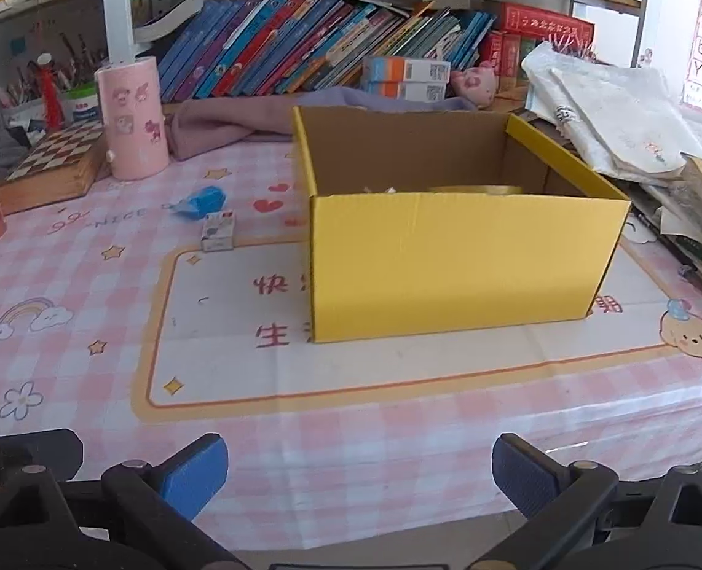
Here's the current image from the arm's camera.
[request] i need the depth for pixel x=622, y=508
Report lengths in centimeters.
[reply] Somewhere near 7.3 cm.
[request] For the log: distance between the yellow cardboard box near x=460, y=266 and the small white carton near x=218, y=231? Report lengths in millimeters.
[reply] Straight line: 242 mm.
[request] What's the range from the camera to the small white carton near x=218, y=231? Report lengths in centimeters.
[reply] Its depth is about 43.5 cm.
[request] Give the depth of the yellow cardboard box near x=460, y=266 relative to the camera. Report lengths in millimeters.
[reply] The yellow cardboard box near x=460, y=266 sits about 312 mm away.
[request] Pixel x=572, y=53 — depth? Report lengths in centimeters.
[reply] That's 76.5 cm.
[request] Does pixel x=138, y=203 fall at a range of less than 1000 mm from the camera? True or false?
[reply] true
